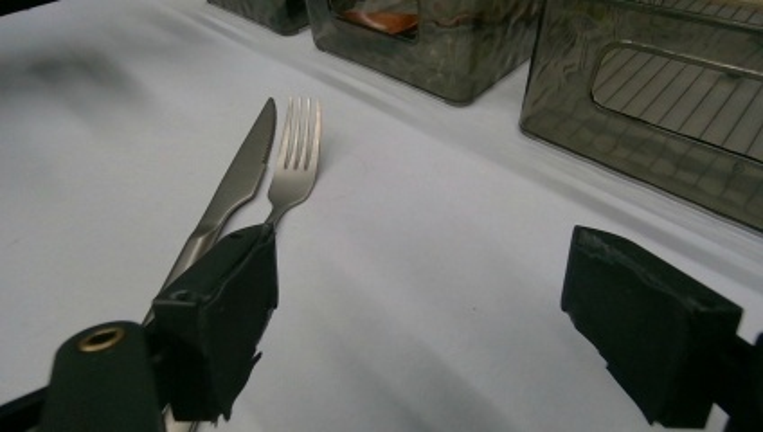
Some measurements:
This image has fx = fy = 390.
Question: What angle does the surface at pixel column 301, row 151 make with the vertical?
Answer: 89 degrees

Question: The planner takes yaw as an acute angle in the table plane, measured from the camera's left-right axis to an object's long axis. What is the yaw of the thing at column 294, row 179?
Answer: 90 degrees

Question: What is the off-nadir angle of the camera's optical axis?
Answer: 42 degrees

